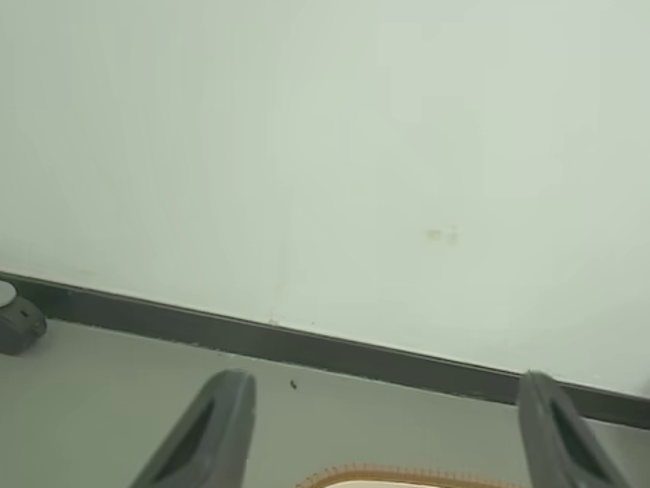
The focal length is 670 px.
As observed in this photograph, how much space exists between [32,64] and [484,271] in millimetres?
475

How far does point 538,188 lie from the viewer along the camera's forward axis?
657 mm

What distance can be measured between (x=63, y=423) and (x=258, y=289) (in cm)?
24.3

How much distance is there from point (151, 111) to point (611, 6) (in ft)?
1.358

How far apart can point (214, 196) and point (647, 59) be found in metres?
0.422

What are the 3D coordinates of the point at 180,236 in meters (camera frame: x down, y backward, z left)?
(-0.005, -0.718, 0.149)

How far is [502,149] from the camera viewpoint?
0.642 metres

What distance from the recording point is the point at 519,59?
0.602 meters

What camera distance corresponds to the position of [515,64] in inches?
23.78

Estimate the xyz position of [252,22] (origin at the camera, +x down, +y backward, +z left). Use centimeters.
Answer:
(-18.5, -61.1, 5.9)

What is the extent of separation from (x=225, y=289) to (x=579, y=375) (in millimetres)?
431

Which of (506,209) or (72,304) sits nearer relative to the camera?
(506,209)

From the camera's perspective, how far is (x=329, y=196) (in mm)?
682

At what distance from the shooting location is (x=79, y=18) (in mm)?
621

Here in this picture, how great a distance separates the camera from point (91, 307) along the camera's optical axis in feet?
2.521

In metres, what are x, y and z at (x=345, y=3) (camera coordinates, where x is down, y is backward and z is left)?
(-0.198, -0.596, -0.020)

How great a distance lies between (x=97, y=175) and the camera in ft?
2.271

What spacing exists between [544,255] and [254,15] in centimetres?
36.4

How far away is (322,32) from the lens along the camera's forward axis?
60.8 centimetres

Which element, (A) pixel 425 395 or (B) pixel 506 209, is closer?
(B) pixel 506 209
